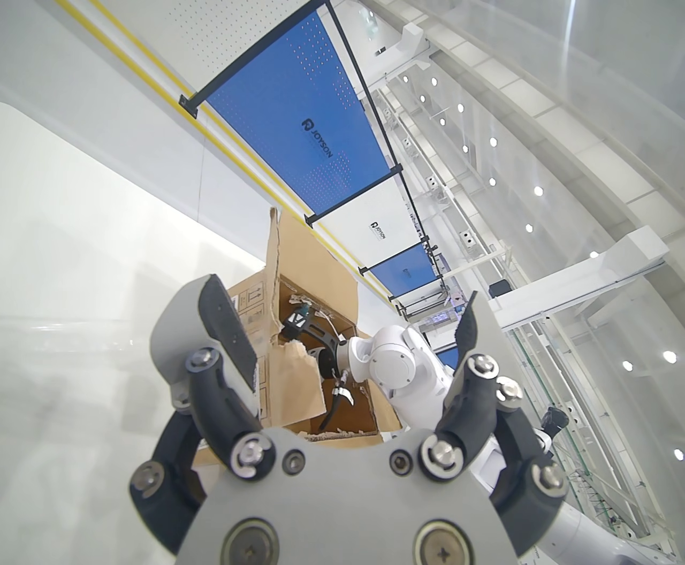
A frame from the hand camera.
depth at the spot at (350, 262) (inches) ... 151.2
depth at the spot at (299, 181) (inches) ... 97.8
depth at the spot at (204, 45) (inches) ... 58.1
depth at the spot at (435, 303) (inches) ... 237.3
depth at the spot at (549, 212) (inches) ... 282.9
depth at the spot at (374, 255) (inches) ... 151.7
